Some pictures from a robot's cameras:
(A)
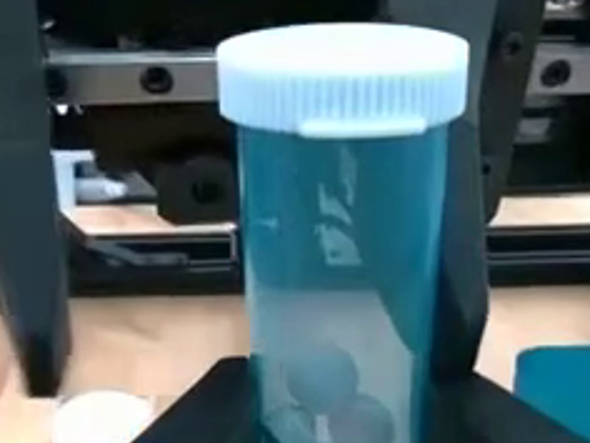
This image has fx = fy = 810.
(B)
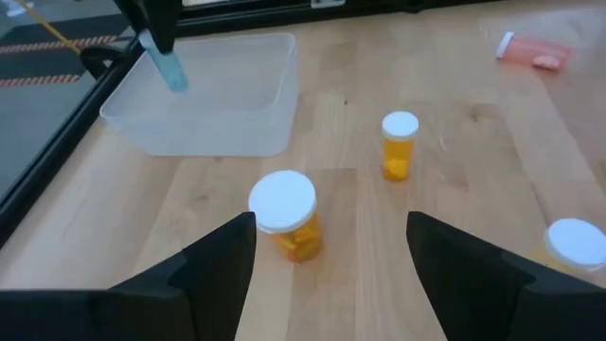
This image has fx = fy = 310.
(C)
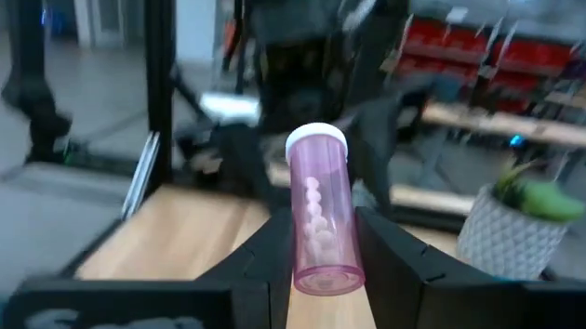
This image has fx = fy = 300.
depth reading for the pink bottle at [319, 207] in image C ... 10.0cm
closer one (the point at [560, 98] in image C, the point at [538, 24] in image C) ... the point at [560, 98] in image C
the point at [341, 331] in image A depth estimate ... 9.1cm
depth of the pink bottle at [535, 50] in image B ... 31.5cm
